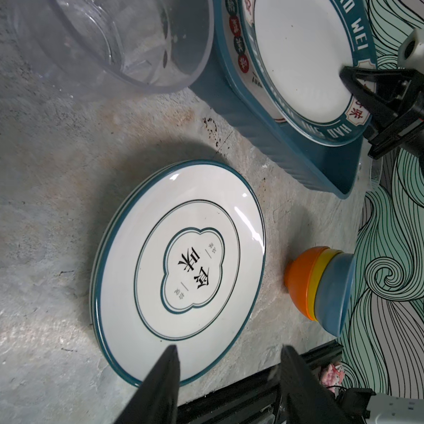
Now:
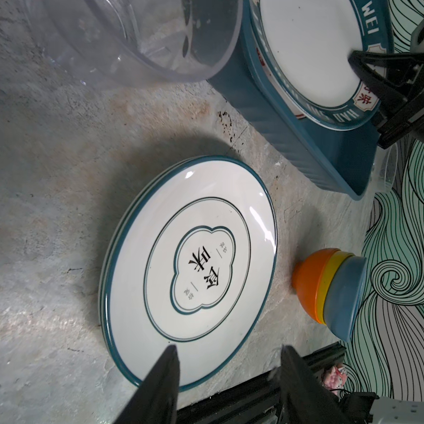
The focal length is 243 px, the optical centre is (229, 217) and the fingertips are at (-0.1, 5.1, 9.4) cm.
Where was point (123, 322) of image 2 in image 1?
[115, 322]
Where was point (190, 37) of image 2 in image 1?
[169, 50]
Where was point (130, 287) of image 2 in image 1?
[120, 287]
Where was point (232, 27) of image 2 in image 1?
[205, 40]
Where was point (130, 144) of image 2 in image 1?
[117, 151]
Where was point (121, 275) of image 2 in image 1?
[111, 276]
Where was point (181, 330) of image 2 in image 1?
[172, 329]
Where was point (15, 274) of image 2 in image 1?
[9, 278]
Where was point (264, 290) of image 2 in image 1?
[254, 289]
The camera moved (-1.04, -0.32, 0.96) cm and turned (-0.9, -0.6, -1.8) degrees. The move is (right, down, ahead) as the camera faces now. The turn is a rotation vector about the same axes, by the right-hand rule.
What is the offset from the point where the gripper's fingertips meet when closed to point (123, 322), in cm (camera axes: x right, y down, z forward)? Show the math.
Same point in image 1: (115, 322)
Lens distortion: small
With the camera's turn undone = (115, 322) rotated by (0.9, 0.6, 1.8) degrees = (116, 313)
Shift in y = 313 - 322 = -9 px, too small to triangulate
Depth: about 17.2 cm
Right of the camera: about -7.5 cm
Down from the camera: about 7.0 cm
Offset = (right, down, depth) - fingertips = (-7.5, 7.0, 17.2) - (-0.1, 5.1, 9.4) = (-7.4, 1.9, 7.8) cm
Is that point where the fingertips would close? no
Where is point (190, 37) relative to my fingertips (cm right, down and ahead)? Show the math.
Same point in image 1: (169, 50)
Lens distortion: small
With the camera's turn undone = (169, 50) rotated by (0.9, 0.6, 1.8) degrees = (176, 43)
Shift in x = 176 - 190 = -14 px
Pixels from centre = 176 - 229 = -53 px
Depth = (focal length * move right - pixels from centre * move ahead) / shift = (243 * (-1.04) - (-53) * 0.96) / (-14) = (-252.72 - (-50.88)) / (-14) = -201.84 / (-14) = 14.4 cm
Right of the camera: about -2.3 cm
Down from the camera: about -10.0 cm
Offset = (right, down, depth) - fingertips = (-2.3, -10.0, 14.4) - (-0.1, 5.1, 9.4) = (-2.2, -15.1, 5.0) cm
Is that point where the fingertips would close? no
